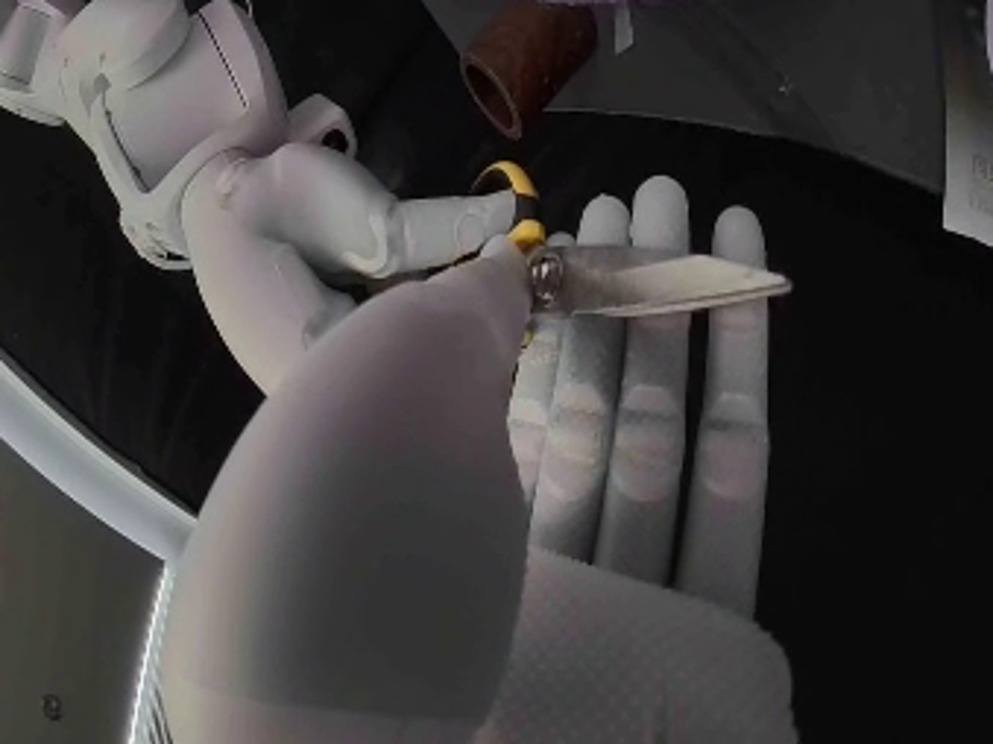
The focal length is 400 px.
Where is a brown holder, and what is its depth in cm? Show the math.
Position in the image: (514, 68)
Opposite edges: (493, 23), (561, 83)
Span in pixels = √((561 − 493)² + (83 − 23)²) = 91 px
Actual span ≈ 7.3 cm
Distance = focal length × actual span / span in pixels = 400 × 7.3 / 91 = 32.1 cm
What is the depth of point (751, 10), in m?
0.156
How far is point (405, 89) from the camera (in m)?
1.091
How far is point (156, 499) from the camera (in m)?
1.291
